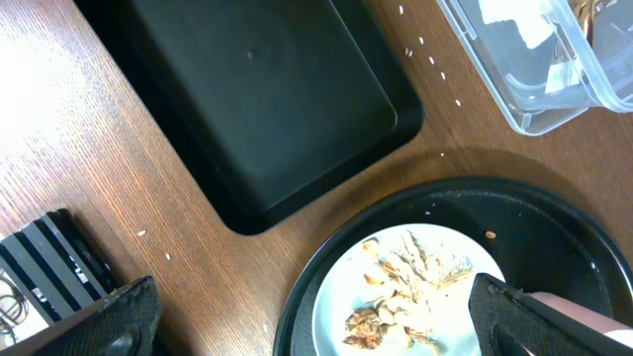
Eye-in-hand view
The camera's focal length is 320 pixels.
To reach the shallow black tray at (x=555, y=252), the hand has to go right.
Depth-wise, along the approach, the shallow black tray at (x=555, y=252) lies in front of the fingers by 0.182 m.
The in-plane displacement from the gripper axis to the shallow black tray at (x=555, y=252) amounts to 0.237 m right and 0.133 m down.
